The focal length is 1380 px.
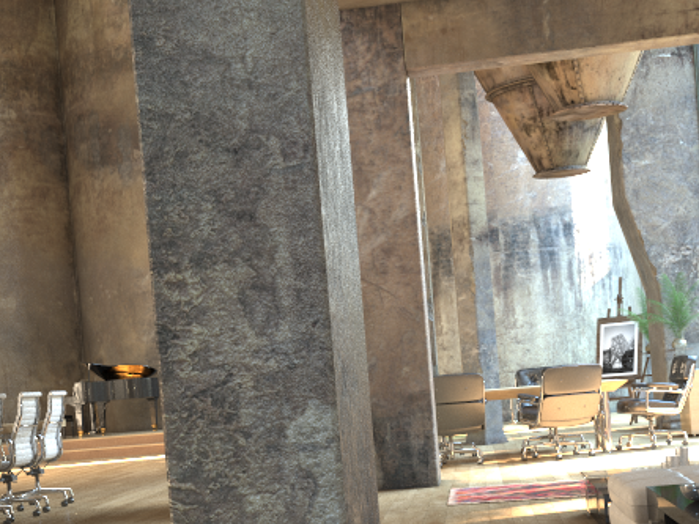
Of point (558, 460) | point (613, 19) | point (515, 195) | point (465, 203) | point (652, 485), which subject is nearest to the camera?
point (652, 485)

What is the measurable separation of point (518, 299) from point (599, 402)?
1117 cm

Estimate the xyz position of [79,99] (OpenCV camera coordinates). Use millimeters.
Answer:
(-5088, -3037, 26197)

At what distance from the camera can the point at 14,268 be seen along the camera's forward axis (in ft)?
84.9

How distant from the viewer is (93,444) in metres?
22.7

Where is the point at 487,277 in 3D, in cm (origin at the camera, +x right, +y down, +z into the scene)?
(168, 21, 1728)

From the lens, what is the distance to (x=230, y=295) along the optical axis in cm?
347

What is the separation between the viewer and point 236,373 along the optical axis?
345 centimetres

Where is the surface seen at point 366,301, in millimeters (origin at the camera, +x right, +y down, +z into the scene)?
(128, 322, 11159)

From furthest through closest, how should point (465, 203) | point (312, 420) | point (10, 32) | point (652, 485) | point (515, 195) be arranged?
1. point (10, 32)
2. point (515, 195)
3. point (465, 203)
4. point (652, 485)
5. point (312, 420)

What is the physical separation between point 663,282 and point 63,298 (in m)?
13.1

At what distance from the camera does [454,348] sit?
80.7 feet

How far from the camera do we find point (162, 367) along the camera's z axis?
3.47 m

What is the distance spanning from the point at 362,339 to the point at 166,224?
1.12m

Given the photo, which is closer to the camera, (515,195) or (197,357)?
(197,357)

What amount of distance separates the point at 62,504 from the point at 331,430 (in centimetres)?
894

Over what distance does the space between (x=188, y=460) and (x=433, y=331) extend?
1467 centimetres

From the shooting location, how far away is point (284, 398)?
344 cm

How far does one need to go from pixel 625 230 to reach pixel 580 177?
6632mm

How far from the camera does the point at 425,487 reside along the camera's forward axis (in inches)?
433

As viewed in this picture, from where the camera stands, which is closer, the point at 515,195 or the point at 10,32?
the point at 515,195

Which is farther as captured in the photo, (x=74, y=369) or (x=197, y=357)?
(x=74, y=369)

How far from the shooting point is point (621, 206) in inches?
712
